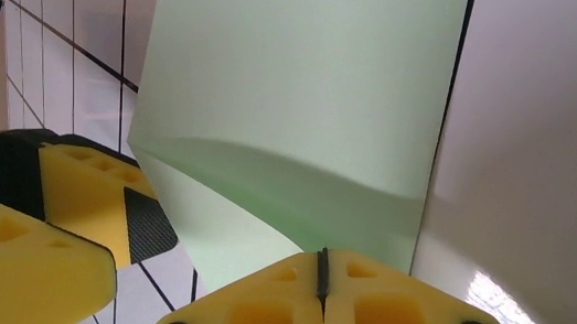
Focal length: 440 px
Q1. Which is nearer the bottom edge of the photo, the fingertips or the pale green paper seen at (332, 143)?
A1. The fingertips

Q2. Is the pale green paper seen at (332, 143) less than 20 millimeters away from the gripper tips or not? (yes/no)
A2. No

